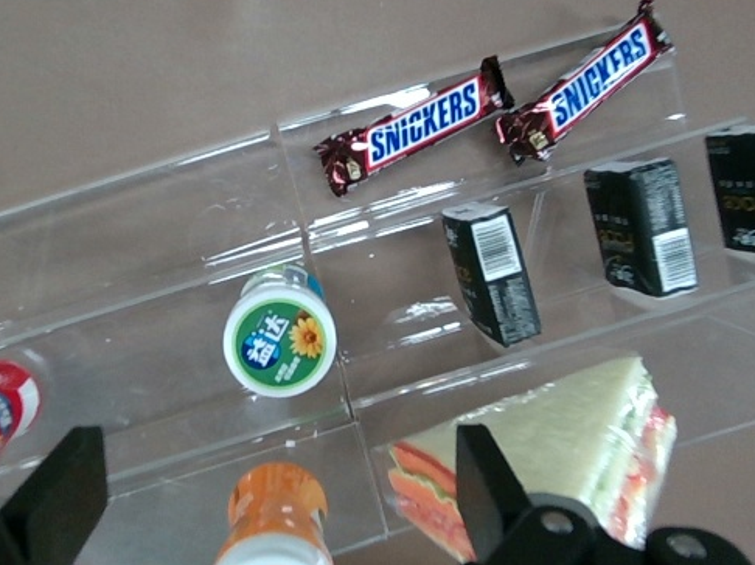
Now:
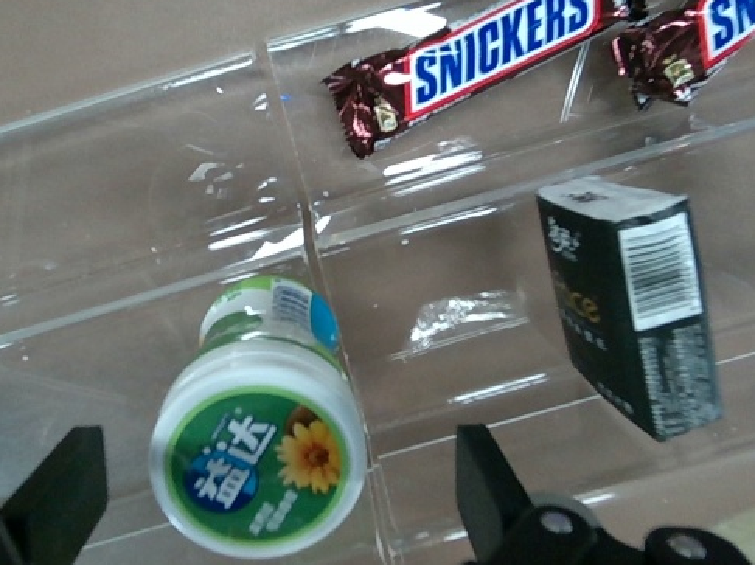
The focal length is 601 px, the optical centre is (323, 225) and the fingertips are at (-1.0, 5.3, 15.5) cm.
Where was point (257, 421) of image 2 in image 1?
[279, 317]
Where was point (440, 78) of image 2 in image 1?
[386, 145]
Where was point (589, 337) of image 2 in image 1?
[469, 292]
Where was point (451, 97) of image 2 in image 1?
[394, 157]
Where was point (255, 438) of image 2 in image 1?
[278, 327]
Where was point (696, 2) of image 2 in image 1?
[544, 98]
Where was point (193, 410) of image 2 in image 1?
[246, 313]
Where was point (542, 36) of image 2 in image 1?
[448, 119]
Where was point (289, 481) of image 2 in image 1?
[296, 351]
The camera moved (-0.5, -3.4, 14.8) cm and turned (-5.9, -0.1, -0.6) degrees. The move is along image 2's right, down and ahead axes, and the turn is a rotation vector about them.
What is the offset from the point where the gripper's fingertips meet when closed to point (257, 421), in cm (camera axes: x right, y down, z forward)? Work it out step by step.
Match in image 1: (279, 317)
Lens distortion: small
Without the rotation = (279, 317) rotated by (5.9, 0.1, 0.6) degrees = (280, 254)
Shift in y = 254 - 421 = -167 px
Pixels from centre = 254 - 225 = 29 px
Depth = (focal length × move down - pixels from centre × move ahead) / shift = (601 × (-3.4) - 29 × 14.8) / (-167) = (-2043.4 - 429.2) / (-167) = -2472.6 / (-167) = 14.8 cm
Right of the camera = (x - centre x) × depth / focal length = (257 - 323) × 14.8 / 601 = -1.6 cm
Down from the camera = (y - centre y) × depth / focal length = (421 - 225) × 14.8 / 601 = 4.8 cm
From the fingertips = (right, down, depth) - fingertips = (-1.6, 4.8, 14.8) - (-1.0, 5.3, 15.5) = (-0.6, -0.5, -0.7) cm
If I closed now, would that point be between the fingertips? yes
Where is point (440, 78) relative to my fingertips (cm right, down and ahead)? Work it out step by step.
Match in image 1: (386, 145)
Lens distortion: small
Without the rotation = (386, 145) rotated by (5.9, 0.1, 0.6) degrees = (389, 82)
Shift in x = 389 - 440 = -51 px
Pixels from centre = 389 - 323 = 66 px
Depth = (focal length × move right - pixels from centre × move ahead) / shift = (601 × (-0.5) - 66 × 14.8) / (-51) = (-300.5 - 976.8) / (-51) = -1277.3 / (-51) = 25.0 cm
Right of the camera = (x - centre x) × depth / focal length = (440 - 323) × 25.0 / 601 = 4.9 cm
Down from the camera = (y - centre y) × depth / focal length = (78 - 225) × 25.0 / 601 = -6.1 cm
From the fingertips = (right, down, depth) - fingertips = (4.9, -6.1, 25.0) - (-1.0, 5.3, 15.5) = (5.9, -11.4, 9.5) cm
If I closed now, would that point be between the fingertips? no
